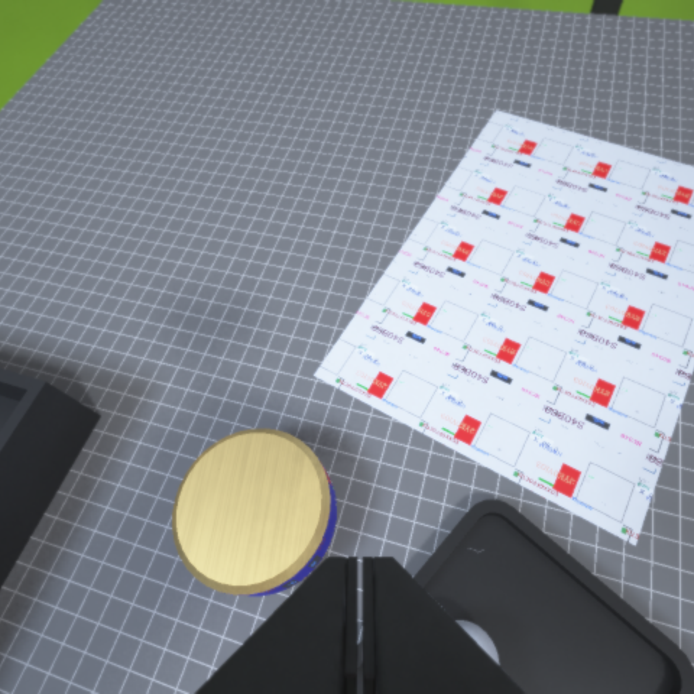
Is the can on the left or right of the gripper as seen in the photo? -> For the can, it's left.
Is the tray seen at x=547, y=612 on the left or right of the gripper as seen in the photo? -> For the tray seen at x=547, y=612, it's right.
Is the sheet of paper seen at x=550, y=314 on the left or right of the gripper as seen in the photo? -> For the sheet of paper, it's right.
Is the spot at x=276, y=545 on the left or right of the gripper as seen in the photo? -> For the spot at x=276, y=545, it's left.
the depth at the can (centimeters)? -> Estimated at 25.2 cm.
